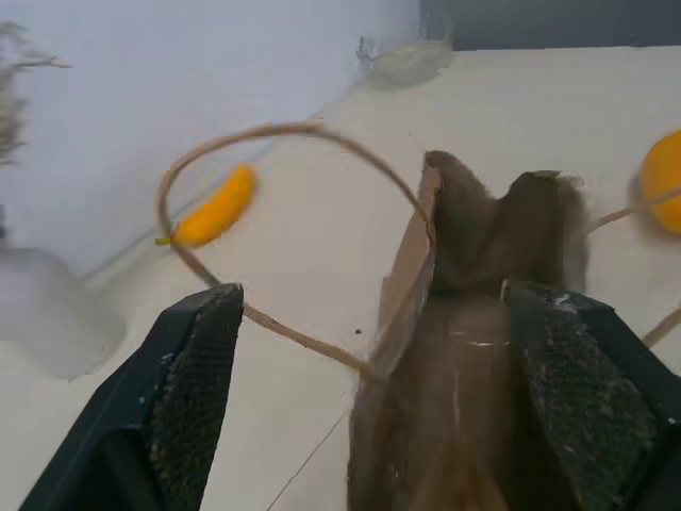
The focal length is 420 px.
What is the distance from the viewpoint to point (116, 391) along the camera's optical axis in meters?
0.06

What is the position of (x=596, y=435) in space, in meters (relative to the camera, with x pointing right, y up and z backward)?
(0.043, -0.029, -0.069)

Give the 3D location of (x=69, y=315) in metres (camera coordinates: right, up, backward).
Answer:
(-0.243, -0.051, -0.374)

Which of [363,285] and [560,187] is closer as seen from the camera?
[560,187]

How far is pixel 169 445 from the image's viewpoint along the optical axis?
0.06 meters

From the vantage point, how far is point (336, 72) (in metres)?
0.69

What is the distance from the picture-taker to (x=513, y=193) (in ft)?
0.66

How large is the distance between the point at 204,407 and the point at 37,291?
35.7 cm

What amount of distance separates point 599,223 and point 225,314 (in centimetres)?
34.2

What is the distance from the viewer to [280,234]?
46.5 centimetres

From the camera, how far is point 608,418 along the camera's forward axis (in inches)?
2.63

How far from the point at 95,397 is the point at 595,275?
0.33 meters

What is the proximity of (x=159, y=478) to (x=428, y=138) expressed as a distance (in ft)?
1.65

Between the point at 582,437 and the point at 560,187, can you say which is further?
the point at 560,187

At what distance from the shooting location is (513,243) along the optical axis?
0.663ft

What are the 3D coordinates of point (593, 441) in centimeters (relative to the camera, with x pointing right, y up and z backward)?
(4.2, -3.1, -7.0)

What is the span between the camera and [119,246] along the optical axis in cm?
54.7

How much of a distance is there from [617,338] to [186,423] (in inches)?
2.90

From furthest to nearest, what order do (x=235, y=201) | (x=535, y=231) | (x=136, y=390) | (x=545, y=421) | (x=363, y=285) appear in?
(x=235, y=201) > (x=363, y=285) > (x=535, y=231) > (x=545, y=421) > (x=136, y=390)

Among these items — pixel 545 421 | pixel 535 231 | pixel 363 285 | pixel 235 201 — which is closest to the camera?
pixel 545 421

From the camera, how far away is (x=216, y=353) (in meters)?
0.08

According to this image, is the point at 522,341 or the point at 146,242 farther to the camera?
the point at 146,242

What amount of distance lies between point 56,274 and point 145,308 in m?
0.10
